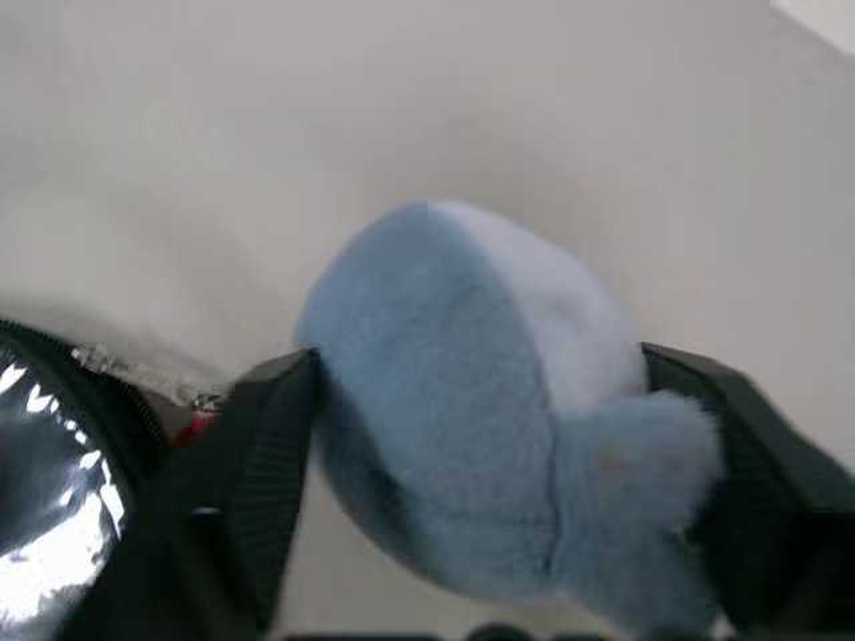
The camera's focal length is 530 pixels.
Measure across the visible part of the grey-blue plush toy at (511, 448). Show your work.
Actual span ≈ 5.7 cm
Edges: (388, 551), (636, 344)
Apparent span = √((636 − 388)² + (551 − 344)²) = 323 px
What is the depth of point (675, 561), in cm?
6.8
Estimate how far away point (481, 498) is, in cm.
7.6
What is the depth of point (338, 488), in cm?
9.7
